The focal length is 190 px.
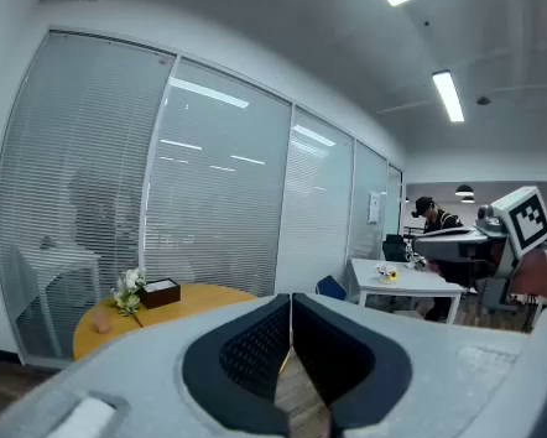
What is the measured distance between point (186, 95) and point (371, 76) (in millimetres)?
2920

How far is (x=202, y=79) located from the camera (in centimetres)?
116.6

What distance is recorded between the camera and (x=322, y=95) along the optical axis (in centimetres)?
184.3

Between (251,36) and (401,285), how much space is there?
2.633m

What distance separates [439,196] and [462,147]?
4.818 ft

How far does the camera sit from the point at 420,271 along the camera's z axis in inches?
67.11

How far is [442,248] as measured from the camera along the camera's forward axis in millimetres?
201

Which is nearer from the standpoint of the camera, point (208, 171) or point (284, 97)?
point (208, 171)

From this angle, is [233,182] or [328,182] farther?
[328,182]

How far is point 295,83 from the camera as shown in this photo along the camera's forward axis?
1618mm

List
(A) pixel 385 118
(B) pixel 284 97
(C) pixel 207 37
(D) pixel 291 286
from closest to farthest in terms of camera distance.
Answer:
(C) pixel 207 37 → (B) pixel 284 97 → (D) pixel 291 286 → (A) pixel 385 118

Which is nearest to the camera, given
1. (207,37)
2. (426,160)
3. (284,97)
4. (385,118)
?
(207,37)

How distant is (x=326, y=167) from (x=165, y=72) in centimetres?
172.8

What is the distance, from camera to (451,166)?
2746mm

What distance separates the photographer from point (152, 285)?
95.5 centimetres

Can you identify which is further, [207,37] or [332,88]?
[332,88]

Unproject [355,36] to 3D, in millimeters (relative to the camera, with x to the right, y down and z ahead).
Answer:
(953, -2238, 1539)

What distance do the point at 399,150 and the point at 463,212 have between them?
2914 mm

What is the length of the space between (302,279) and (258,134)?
4.866 ft

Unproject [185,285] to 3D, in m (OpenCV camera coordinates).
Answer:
(-0.617, 0.463, 1.235)

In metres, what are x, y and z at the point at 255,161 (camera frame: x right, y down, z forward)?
(-0.153, -0.472, 1.496)

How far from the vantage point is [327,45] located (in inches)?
70.72

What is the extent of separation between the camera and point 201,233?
4.368 feet
